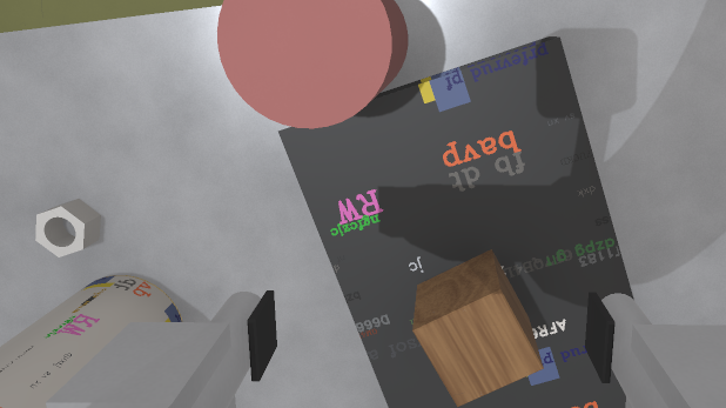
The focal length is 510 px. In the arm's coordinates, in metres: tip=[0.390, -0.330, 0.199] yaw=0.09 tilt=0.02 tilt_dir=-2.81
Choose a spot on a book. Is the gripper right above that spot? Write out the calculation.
Book: at (464, 202)
Spot straight below the gripper: (437, 178)
Error right in the image ~ 0.014 m
Error up in the image ~ -0.012 m
Image right, in the arm's axes = (cos(yaw), sin(yaw)) = (cos(0.09), sin(0.09)) = (0.996, 0.090)
Image up, in the arm's axes = (-sin(yaw), cos(yaw)) = (-0.090, 0.996)
Move = error right * image right + error up * image up = 0.014 * (0.996, 0.090) + (-0.012) * (-0.090, 0.996) = (0.015, -0.011) m
Target = tip + move = (0.390, -0.330) + (0.015, -0.011) = (0.405, -0.341) m
Length of the move = sqrt(0.015**2 + (-0.011)**2) = 0.019 m
Lined up (within 0.02 m)? 0.019 < 0.02, so yes
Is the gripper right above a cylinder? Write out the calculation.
Cylinder: at (309, 39)
Spot straight below the gripper: (437, 178)
Error right in the image ~ -0.045 m
Error up in the image ~ 0.066 m
Image right, in the arm's axes = (cos(yaw), sin(yaw)) = (cos(0.09), sin(0.09)) = (0.996, 0.090)
Image up, in the arm's axes = (-sin(yaw), cos(yaw)) = (-0.090, 0.996)
Move = error right * image right + error up * image up = -0.045 * (0.996, 0.090) + 0.066 * (-0.090, 0.996) = (-0.051, 0.062) m
Target = tip + move = (0.390, -0.330) + (-0.051, 0.062) = (0.339, -0.268) m
Length of the move = sqrt((-0.051)**2 + 0.062**2) = 0.080 m
Lined up (within 0.02 m)? 0.080 >= 0.02, so no
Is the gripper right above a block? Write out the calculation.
Block: at (475, 329)
Spot straight below the gripper: (437, 178)
Error right in the image ~ 0.017 m
Error up in the image ~ -0.055 m
Image right, in the arm's axes = (cos(yaw), sin(yaw)) = (cos(0.09), sin(0.09)) = (0.996, 0.090)
Image up, in the arm's axes = (-sin(yaw), cos(yaw)) = (-0.090, 0.996)
Move = error right * image right + error up * image up = 0.017 * (0.996, 0.090) + (-0.055) * (-0.090, 0.996) = (0.022, -0.053) m
Target = tip + move = (0.390, -0.330) + (0.022, -0.053) = (0.412, -0.383) m
Length of the move = sqrt(0.022**2 + (-0.053)**2) = 0.057 m
Lined up (within 0.02 m)? 0.057 >= 0.02, so no
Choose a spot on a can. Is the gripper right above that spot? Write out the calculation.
Can: at (52, 350)
Spot straight below the gripper: (437, 178)
Error right in the image ~ -0.166 m
Error up in the image ~ -0.067 m
Image right, in the arm's axes = (cos(yaw), sin(yaw)) = (cos(0.09), sin(0.09)) = (0.996, 0.090)
Image up, in the arm's axes = (-sin(yaw), cos(yaw)) = (-0.090, 0.996)
Move = error right * image right + error up * image up = -0.166 * (0.996, 0.090) + (-0.067) * (-0.090, 0.996) = (-0.159, -0.082) m
Target = tip + move = (0.390, -0.330) + (-0.159, -0.082) = (0.231, -0.412) m
Length of the move = sqrt((-0.159)**2 + (-0.082)**2) = 0.179 m
Lined up (within 0.02 m)? 0.179 >= 0.02, so no
